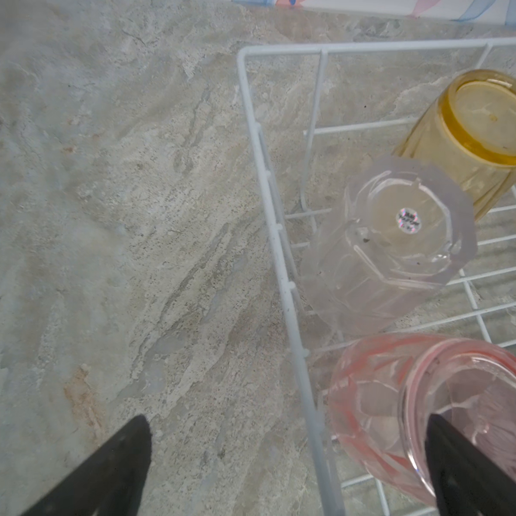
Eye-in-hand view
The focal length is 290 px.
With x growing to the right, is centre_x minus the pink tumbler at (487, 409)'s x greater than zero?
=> no
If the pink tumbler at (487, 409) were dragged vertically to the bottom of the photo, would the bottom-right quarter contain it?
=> yes
